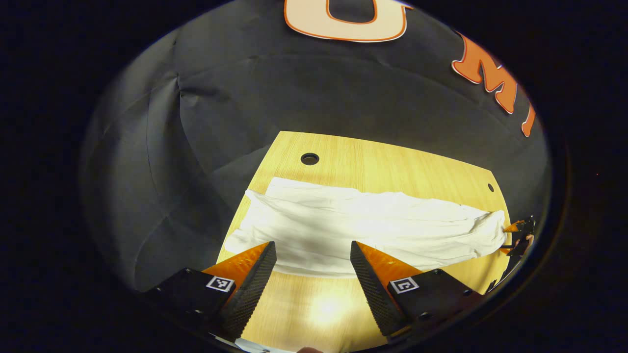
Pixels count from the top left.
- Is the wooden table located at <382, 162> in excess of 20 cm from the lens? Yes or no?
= yes
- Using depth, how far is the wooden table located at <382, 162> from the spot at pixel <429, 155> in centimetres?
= 24.5
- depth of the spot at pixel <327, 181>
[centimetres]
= 41.8
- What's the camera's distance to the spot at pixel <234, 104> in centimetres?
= 40.2
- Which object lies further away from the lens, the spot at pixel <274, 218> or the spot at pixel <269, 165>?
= spot at pixel <269, 165>
